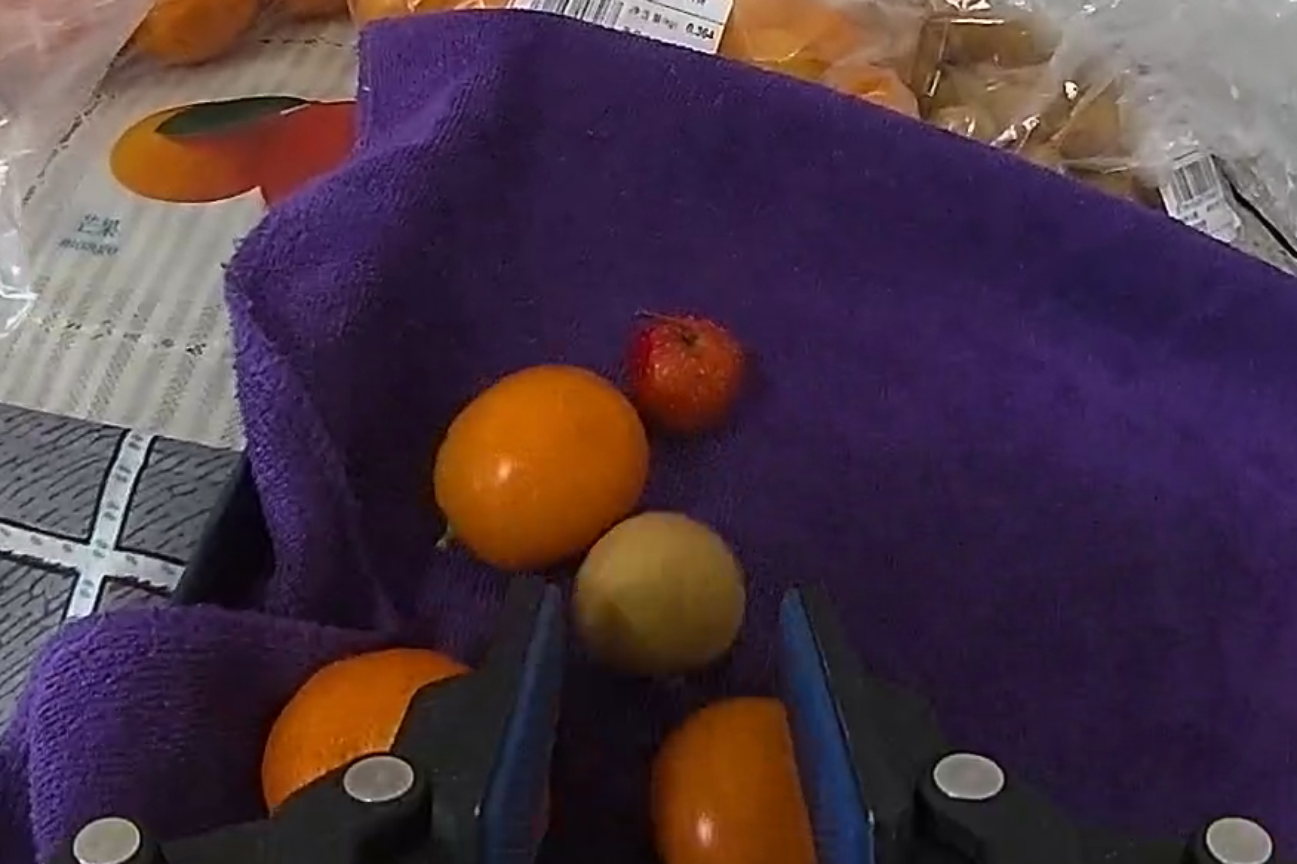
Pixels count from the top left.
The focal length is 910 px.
(1) Does the width of the red fruit near (685,372) exceed 0.01 m? (yes/no)
Solution: Yes
(2) Please compare the yellow-green fruit near (657,592) and the purple towel and say which is nearer to the camera.
Solution: Looks like the yellow-green fruit.
(3) I'd like the distance from the camera to the red fruit near (685,372). Answer in m.
Solution: I'd estimate 0.168 m.
